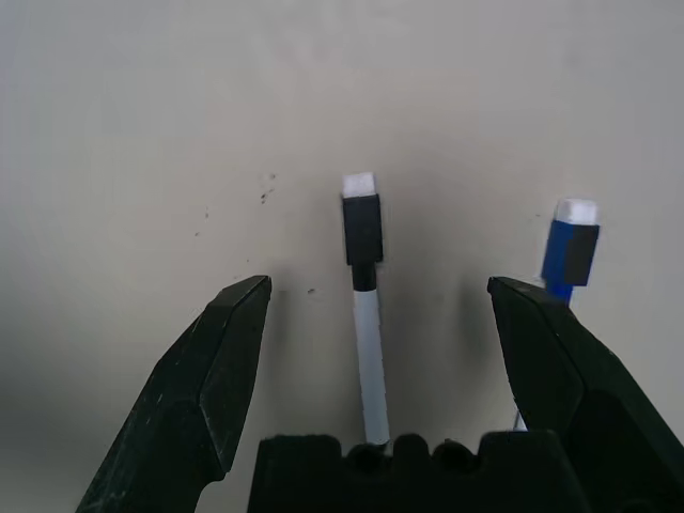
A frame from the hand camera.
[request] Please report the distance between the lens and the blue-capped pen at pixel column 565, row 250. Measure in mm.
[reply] 157 mm
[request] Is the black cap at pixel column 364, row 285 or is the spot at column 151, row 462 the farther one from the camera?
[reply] the black cap at pixel column 364, row 285
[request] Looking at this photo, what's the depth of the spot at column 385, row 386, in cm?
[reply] 16.8 cm
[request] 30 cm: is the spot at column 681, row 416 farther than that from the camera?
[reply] no
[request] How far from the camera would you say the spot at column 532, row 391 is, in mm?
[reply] 93 mm
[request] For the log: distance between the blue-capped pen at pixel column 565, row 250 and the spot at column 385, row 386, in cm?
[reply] 8.6 cm
